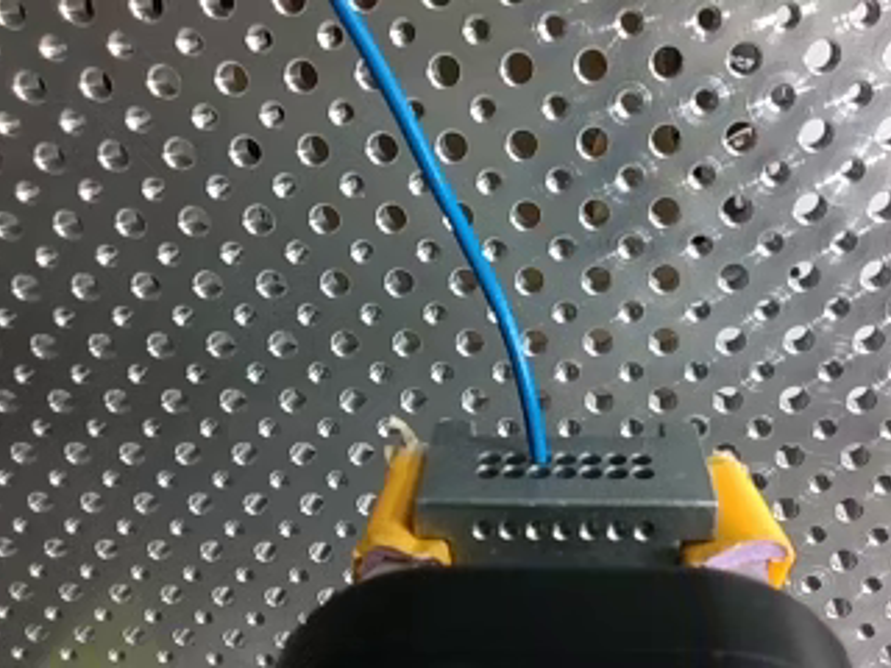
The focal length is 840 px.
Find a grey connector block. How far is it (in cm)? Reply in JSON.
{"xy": [605, 507], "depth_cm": 12.4}
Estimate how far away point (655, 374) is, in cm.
26.0
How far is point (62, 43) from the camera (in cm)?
23.6
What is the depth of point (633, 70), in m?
0.23
